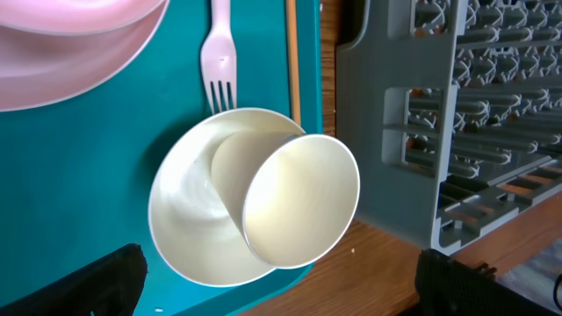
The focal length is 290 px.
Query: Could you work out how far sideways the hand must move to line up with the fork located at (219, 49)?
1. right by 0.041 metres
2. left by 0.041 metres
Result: 2.
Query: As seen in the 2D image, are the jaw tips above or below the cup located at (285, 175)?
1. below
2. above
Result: 1.
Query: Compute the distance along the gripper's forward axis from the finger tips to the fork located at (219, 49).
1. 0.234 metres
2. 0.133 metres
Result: 2.
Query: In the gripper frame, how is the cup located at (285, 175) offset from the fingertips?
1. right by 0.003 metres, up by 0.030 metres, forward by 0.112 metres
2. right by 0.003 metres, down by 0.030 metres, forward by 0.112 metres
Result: 2.
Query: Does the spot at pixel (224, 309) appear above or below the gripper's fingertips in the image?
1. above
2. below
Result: 2.
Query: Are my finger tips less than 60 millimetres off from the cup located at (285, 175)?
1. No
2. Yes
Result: 1.
